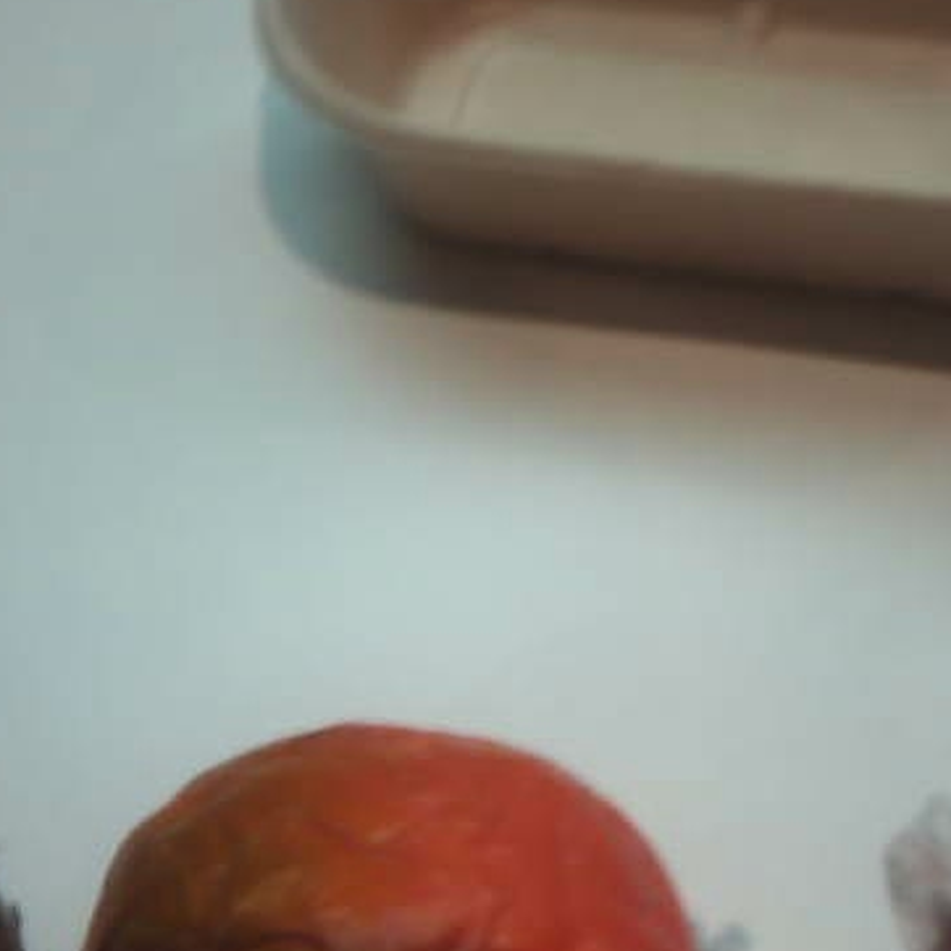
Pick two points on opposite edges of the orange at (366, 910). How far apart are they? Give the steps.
Physical size ≈ 6.6 cm
Edges: (98, 910), (681, 910)
Apparent size = 681 − 98 = 583 px
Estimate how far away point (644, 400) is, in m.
0.23
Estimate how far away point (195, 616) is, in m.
0.21
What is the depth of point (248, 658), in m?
0.21
